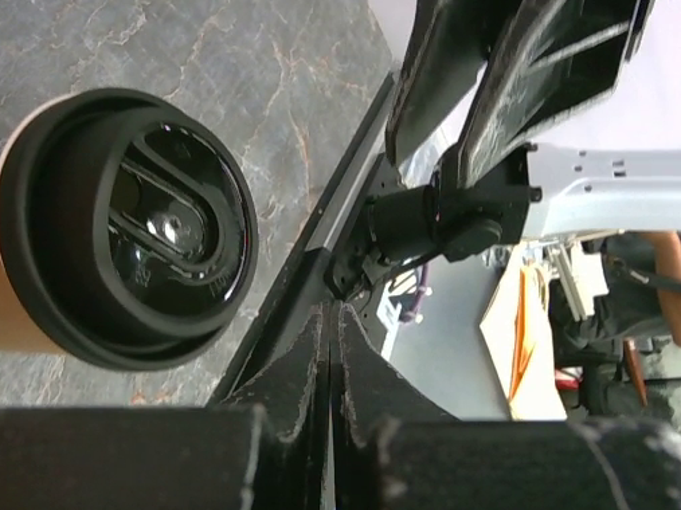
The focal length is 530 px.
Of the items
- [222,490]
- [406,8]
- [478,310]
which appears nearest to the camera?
[222,490]

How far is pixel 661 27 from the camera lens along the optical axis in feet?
1.884

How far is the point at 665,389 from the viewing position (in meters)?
4.215

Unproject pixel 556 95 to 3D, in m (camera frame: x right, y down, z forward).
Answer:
(0.074, -0.055, 0.181)

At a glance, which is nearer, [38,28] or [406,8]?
[38,28]

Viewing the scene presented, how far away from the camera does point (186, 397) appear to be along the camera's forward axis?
28.6 centimetres

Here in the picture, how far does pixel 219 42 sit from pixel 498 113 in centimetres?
27.7

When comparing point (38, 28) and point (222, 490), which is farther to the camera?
point (38, 28)

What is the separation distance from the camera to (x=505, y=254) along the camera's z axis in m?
0.879

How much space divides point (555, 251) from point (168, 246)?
1.289 m

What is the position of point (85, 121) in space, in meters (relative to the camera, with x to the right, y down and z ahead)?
(-0.073, -0.038, 0.150)

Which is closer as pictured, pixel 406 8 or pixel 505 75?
pixel 505 75

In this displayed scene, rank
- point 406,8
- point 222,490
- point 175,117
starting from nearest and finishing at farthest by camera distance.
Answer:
point 222,490, point 175,117, point 406,8

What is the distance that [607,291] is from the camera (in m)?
1.436

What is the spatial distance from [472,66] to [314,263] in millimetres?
242

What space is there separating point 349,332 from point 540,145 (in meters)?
0.352

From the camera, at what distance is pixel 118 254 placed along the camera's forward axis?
5.56 inches

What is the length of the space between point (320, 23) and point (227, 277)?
1.324 ft

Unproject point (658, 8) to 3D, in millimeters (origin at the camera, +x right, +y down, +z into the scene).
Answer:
(342, -265, 560)

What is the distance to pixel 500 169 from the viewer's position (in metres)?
0.407

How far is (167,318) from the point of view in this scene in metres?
0.149

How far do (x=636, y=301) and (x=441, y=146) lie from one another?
102.8cm

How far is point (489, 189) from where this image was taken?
0.400 meters
